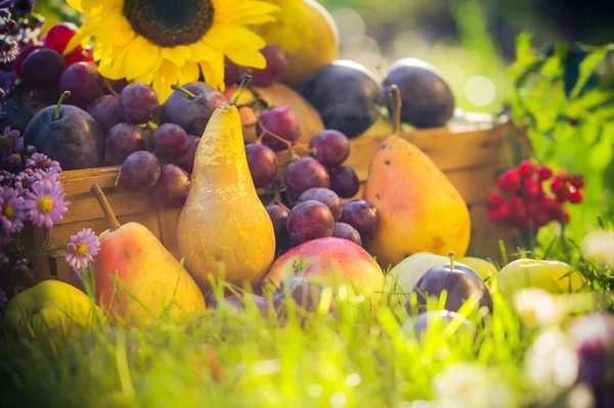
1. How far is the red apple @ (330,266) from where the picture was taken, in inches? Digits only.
24.2
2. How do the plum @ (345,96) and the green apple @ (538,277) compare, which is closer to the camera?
green apple
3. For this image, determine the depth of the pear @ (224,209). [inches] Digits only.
24.1
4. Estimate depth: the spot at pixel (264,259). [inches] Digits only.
24.8
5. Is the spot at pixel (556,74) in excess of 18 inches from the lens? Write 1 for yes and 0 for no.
1
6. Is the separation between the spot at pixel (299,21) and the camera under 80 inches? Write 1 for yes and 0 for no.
1
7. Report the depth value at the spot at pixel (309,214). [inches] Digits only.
25.5
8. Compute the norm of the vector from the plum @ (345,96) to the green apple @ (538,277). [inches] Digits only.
9.7
